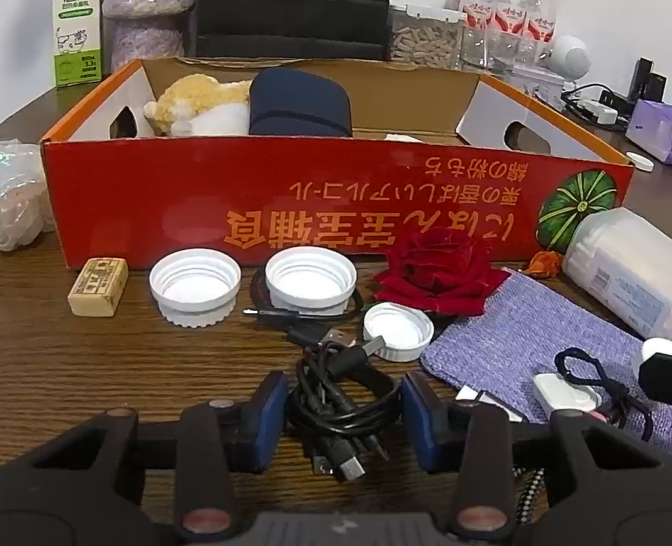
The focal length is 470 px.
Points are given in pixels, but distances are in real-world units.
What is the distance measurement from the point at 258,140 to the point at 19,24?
0.73 metres

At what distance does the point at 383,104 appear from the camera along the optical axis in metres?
0.43

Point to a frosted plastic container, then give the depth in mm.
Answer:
[639, 275], 212 mm

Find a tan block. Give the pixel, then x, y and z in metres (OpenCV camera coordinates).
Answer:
(99, 277), at (-0.113, 0.002, 0.204)

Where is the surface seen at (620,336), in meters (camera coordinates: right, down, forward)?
(0.150, 0.034, 0.214)

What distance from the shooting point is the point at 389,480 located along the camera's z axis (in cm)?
14.9

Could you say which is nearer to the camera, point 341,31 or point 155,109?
point 155,109

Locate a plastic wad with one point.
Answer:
(0,195)

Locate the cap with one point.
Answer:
(662, 350)

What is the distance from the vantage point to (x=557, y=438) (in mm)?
86

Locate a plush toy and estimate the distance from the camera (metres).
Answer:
[198,104], 0.324 metres

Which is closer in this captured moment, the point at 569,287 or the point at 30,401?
the point at 30,401

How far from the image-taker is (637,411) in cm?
15.7

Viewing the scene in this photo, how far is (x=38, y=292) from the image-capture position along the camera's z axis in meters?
0.21

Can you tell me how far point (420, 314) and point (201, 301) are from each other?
0.10 meters

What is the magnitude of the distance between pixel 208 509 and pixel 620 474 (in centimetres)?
6.7

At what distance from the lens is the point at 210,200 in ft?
0.69

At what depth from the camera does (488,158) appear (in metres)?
0.22

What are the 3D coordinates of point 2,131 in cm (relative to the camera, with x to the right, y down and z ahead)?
(-37.3, -15.6, 41.0)

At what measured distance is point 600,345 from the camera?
209mm

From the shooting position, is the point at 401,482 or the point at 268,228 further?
the point at 268,228

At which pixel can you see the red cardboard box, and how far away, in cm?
(287, 199), 21.7 cm

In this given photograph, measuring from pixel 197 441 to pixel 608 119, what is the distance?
81.0 centimetres
